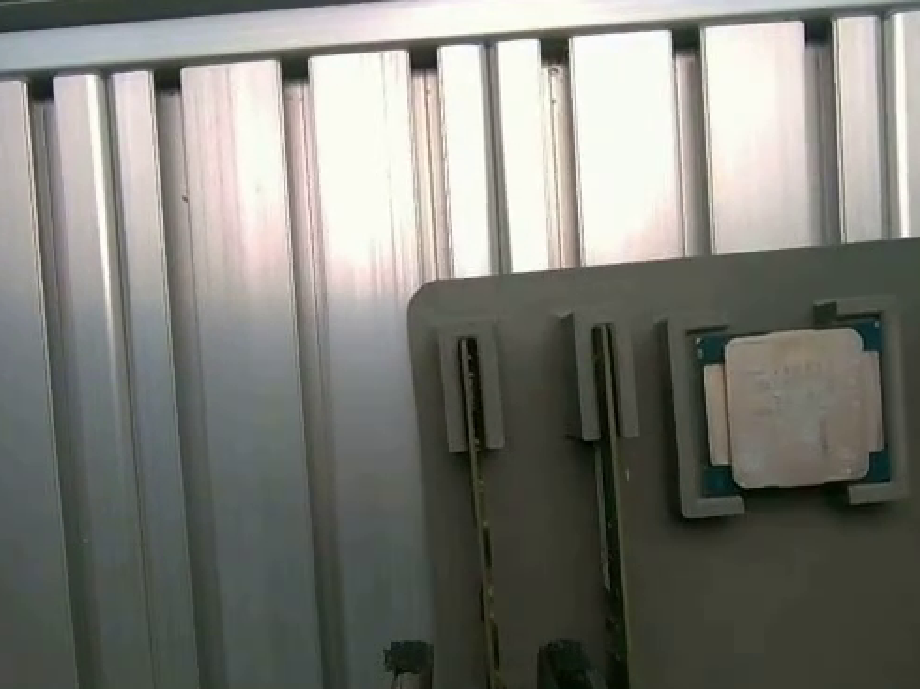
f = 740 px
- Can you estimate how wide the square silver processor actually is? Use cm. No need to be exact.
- I'd say 5 cm.
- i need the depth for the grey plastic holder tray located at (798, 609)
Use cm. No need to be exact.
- Its depth is about 22 cm.
